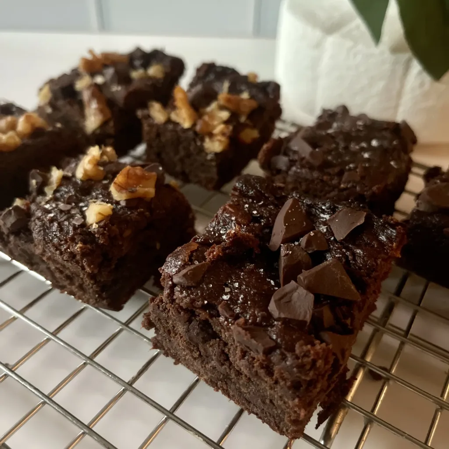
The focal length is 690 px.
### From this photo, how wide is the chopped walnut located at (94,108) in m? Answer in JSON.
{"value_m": 0.011}

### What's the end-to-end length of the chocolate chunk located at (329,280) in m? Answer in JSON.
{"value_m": 0.018}

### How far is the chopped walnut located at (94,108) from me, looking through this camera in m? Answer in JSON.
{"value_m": 0.311}

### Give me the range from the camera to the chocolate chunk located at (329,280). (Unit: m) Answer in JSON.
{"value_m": 0.206}

